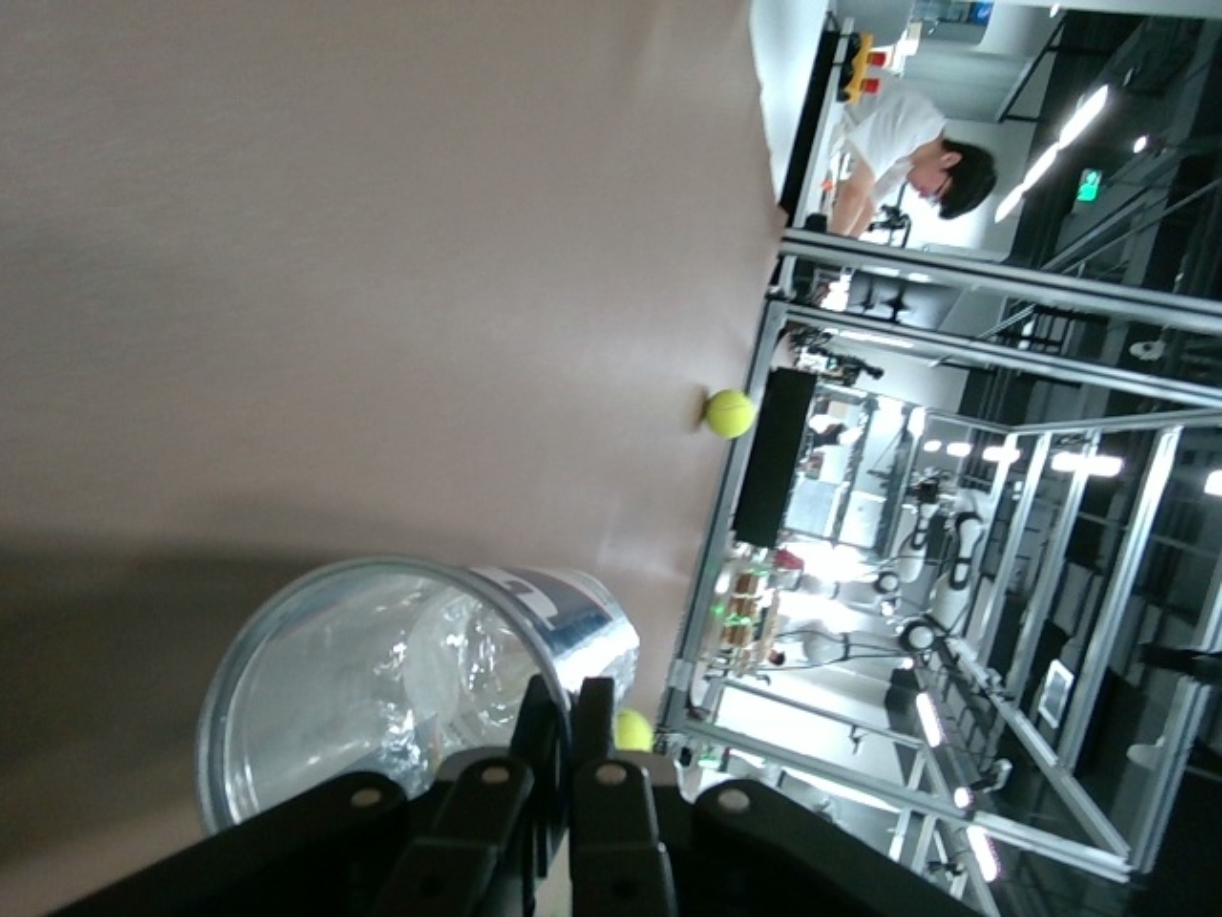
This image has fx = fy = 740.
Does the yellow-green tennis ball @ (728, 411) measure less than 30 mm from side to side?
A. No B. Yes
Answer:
A
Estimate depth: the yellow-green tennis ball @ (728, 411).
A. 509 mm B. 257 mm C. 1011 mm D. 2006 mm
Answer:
C
